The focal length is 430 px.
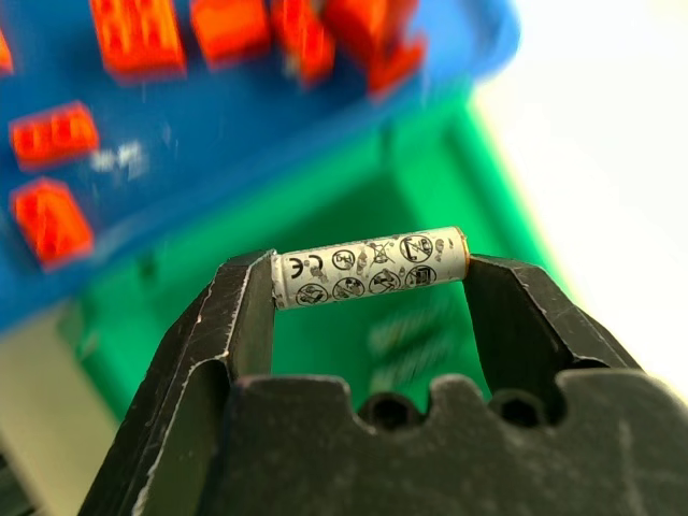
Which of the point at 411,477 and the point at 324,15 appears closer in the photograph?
the point at 411,477

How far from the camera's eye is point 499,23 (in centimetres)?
20.4

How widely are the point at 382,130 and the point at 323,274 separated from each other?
0.363 ft

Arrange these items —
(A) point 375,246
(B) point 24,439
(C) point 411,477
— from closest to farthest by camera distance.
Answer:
1. (C) point 411,477
2. (A) point 375,246
3. (B) point 24,439

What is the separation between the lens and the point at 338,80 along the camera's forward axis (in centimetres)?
20.3

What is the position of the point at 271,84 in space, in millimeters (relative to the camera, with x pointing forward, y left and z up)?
(202, 33, 82)

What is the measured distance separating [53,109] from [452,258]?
192 millimetres

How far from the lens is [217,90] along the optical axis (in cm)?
20.0

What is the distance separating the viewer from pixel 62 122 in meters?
0.18

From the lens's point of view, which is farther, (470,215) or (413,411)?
(470,215)

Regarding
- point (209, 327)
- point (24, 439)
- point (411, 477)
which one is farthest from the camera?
point (24, 439)

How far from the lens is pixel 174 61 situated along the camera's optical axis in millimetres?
192

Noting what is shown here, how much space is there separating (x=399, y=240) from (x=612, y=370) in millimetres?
53

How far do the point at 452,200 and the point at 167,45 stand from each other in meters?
0.15

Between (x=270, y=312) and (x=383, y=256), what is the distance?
0.098 ft

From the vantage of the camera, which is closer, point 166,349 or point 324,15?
point 166,349

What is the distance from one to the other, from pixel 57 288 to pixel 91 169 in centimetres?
6.1

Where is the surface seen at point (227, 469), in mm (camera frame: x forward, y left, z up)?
(48, 13, -24)

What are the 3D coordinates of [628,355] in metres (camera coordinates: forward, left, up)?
(0.062, -0.043, -0.015)

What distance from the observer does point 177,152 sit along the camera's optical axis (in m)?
0.20

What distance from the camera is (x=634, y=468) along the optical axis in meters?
0.05

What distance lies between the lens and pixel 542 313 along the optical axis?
0.07 meters

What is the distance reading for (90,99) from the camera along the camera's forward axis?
19.2 centimetres
